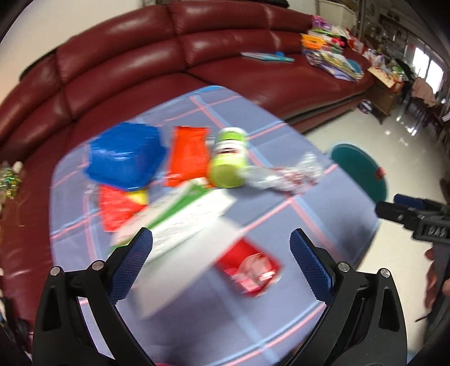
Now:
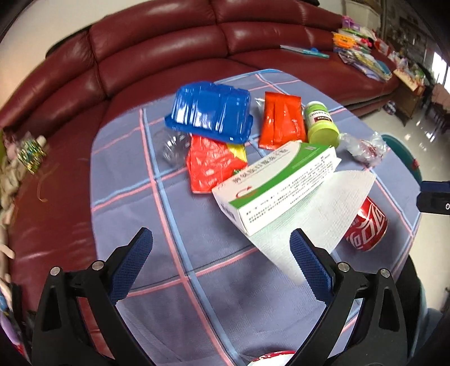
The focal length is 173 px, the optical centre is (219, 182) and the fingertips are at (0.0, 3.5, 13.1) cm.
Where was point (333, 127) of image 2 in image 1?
[233, 161]
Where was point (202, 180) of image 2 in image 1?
[109, 223]
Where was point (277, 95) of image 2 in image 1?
[183, 128]
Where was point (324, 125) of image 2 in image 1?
[221, 161]
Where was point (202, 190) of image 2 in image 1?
[110, 230]
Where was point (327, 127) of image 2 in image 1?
[224, 163]
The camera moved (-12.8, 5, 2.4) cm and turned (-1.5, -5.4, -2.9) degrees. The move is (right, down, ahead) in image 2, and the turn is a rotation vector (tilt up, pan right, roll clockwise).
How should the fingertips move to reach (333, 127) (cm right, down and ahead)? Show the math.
Same point in image 1: (233, 161)
Lens distortion: too large to triangulate
Estimated depth ≈ 20.7 cm
Right of the camera ≈ 16.9 cm
Down from the camera ≈ -8.1 cm
From the fingertips = (right, down, depth) - fingertips = (16.9, -8.1, 20.7) - (0.0, 3.5, 13.1) = (16.9, -11.6, 7.6) cm
Between the fingers? no
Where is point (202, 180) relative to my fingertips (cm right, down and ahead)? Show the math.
Same point in image 1: (109, 223)
Lens distortion: too large to triangulate
Estimated depth ≈ 21.2 cm
Right of the camera = (x - centre x) × depth / focal length = (202 - 219) × 21.2 / 173 = -2.1 cm
Down from the camera = (y - centre y) × depth / focal length = (180 - 182) × 21.2 / 173 = -0.2 cm
From the fingertips = (right, down, depth) - fingertips = (-2.1, -0.2, 21.2) - (0.0, 3.5, 13.1) = (-2.1, -3.7, 8.1) cm
Between the fingers? no
